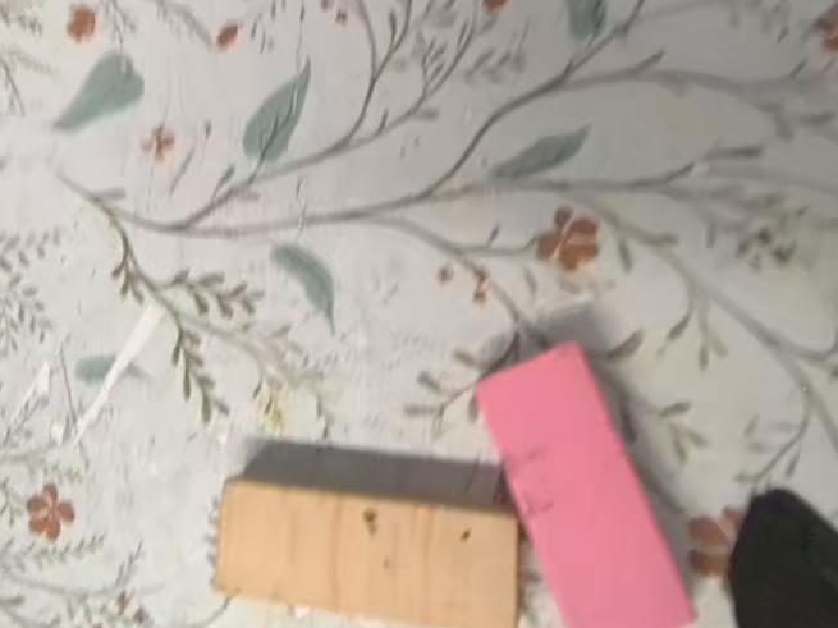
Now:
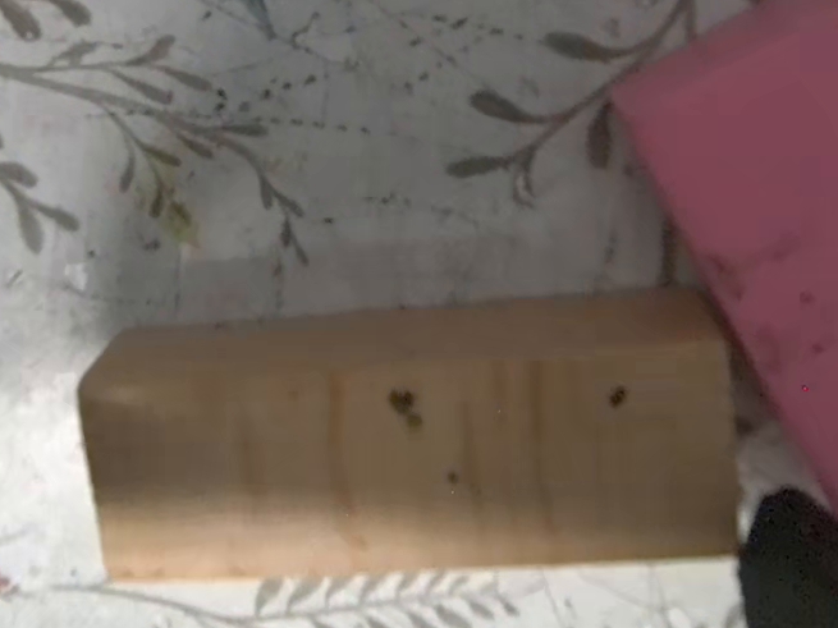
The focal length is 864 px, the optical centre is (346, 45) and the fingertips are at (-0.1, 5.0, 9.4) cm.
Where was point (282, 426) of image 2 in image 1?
[312, 519]
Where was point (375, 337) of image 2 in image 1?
[358, 485]
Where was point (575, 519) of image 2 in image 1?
[439, 599]
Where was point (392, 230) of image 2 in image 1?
[374, 438]
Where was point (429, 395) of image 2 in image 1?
[381, 516]
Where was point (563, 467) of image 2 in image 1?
[437, 568]
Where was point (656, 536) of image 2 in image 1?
[478, 617]
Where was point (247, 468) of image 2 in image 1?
[292, 539]
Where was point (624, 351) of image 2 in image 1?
[465, 500]
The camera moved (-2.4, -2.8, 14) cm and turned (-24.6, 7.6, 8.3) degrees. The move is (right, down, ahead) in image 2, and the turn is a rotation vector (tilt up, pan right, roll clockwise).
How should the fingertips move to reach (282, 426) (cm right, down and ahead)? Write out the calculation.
Match in image 1: (312, 519)
Lens distortion: small, but non-square pixels can throw off triangulation
Depth by eye ~ 10.0 cm
Right of the camera ~ -0.7 cm
Down from the camera ~ 4.1 cm
From the fingertips = (right, down, depth) - fingertips = (-0.7, 4.1, 10.0) - (-0.1, 5.0, 9.4) = (-0.6, -0.9, 0.6) cm
Between the fingers? maybe
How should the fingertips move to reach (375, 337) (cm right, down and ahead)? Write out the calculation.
Match in image 1: (358, 485)
Lens distortion: small, but non-square pixels can throw off triangulation
Depth by eye ~ 10.5 cm
Right of the camera ~ 0.4 cm
Down from the camera ~ 3.3 cm
From the fingertips = (right, down, depth) - fingertips = (0.4, 3.3, 10.5) - (-0.1, 5.0, 9.4) = (0.5, -1.7, 1.1) cm
Between the fingers? no
